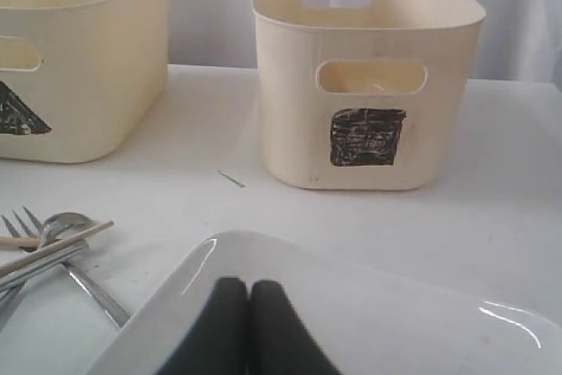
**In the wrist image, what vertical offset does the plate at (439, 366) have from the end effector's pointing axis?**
15.4cm down

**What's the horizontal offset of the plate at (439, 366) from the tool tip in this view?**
11.2cm right

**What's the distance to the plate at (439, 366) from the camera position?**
33.6cm

